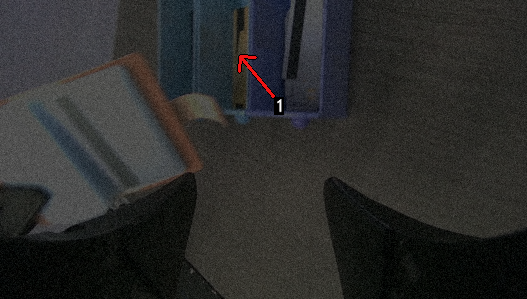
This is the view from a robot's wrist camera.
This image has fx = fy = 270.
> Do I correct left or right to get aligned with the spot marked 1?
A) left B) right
A
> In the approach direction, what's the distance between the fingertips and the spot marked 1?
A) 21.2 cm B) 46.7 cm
A
